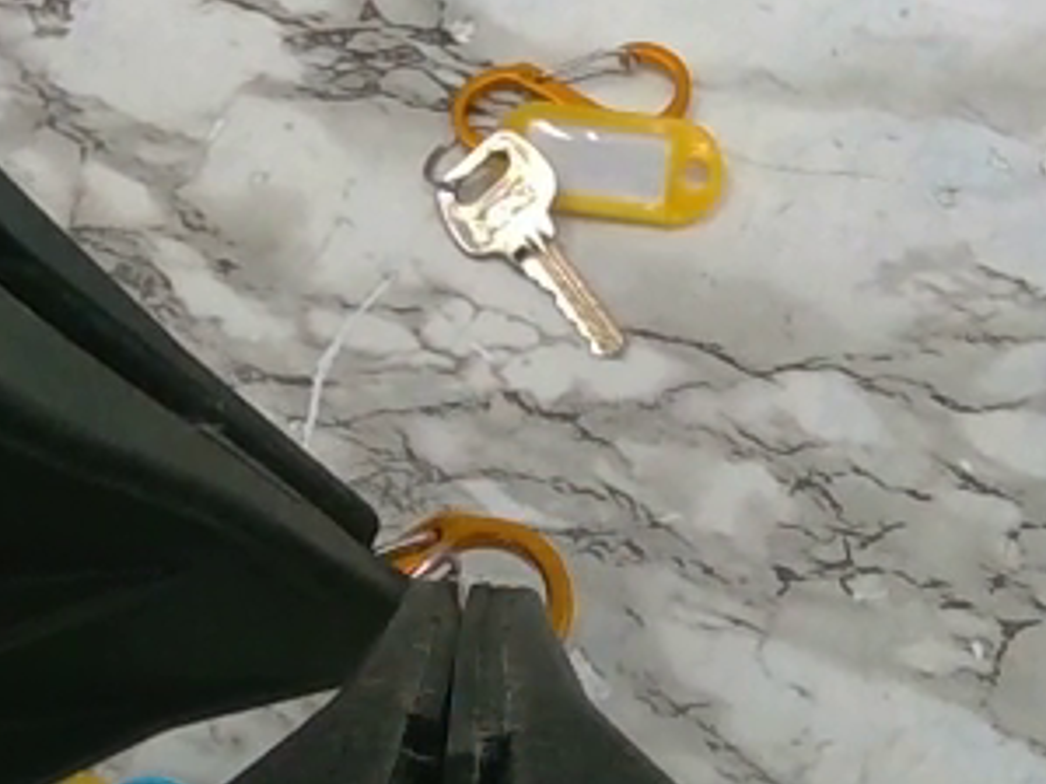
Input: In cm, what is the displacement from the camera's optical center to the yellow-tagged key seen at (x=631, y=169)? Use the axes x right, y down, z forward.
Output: (2.1, -5.6, 28.5)
